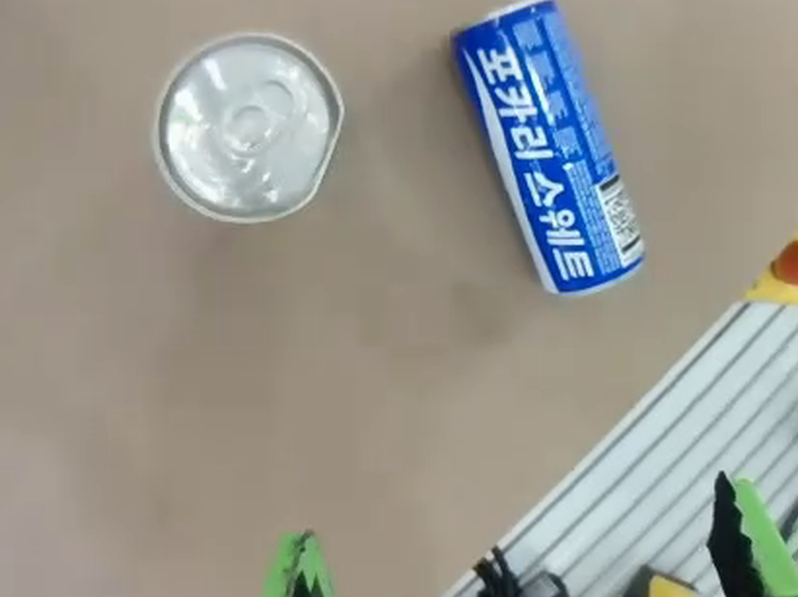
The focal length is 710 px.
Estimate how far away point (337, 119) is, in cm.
31.4
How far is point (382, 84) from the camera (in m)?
0.318
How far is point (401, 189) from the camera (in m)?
0.331
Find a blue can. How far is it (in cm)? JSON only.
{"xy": [516, 57], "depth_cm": 28.6}
